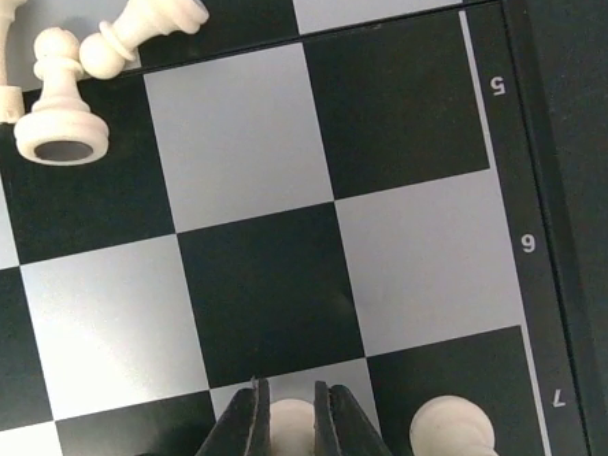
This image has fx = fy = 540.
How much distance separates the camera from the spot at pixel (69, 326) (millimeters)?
Looks like 103 mm.
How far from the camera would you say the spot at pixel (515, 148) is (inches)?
Roughly 4.2 in.
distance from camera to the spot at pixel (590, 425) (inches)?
Looks like 4.3 in.
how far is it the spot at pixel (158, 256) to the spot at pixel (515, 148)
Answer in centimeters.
I'd say 7.3 cm.
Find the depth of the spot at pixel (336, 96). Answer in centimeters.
Somewhere near 10.5 cm.
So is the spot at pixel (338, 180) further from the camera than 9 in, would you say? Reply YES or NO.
NO.
